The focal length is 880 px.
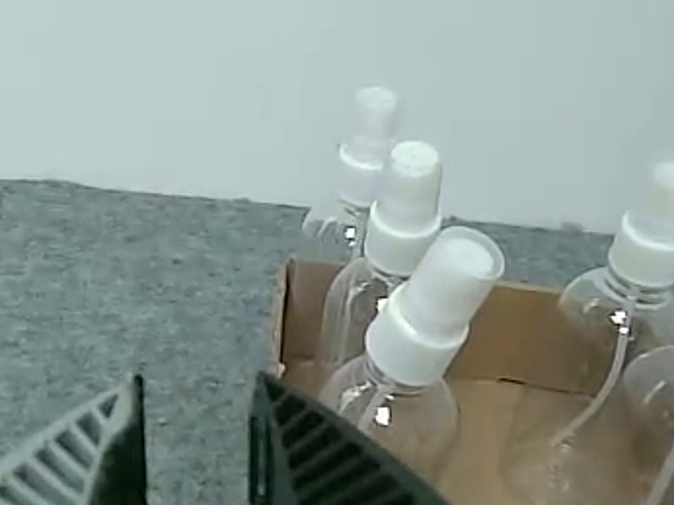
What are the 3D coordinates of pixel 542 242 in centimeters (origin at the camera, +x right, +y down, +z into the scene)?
(11.2, -0.5, 50.0)

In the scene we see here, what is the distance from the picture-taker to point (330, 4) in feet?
1.457

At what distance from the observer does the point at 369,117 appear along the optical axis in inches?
11.60

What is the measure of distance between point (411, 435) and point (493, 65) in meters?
0.274

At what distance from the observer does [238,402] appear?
14.20 inches

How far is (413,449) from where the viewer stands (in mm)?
247

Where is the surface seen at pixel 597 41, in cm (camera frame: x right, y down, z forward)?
(13.0, -10.6, 46.2)

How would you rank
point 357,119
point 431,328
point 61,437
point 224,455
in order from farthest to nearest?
point 224,455 > point 357,119 > point 431,328 > point 61,437

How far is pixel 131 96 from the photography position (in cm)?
46.3

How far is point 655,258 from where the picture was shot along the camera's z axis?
0.286m

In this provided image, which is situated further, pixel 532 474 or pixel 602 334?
pixel 532 474

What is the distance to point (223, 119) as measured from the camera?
47.6 cm

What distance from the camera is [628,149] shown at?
501 mm

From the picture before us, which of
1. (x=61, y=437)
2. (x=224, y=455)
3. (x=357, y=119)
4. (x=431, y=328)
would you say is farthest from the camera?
(x=224, y=455)

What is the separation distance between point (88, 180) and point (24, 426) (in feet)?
0.627

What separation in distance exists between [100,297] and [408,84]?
0.197m

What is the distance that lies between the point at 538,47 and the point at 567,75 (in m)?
0.023

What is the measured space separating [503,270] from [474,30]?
12.4 centimetres

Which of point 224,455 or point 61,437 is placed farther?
point 224,455

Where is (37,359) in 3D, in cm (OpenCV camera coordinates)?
(-12.7, 4.6, 36.4)

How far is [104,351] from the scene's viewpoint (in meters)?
0.373

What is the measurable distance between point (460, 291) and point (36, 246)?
282 mm

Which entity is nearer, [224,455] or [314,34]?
[224,455]
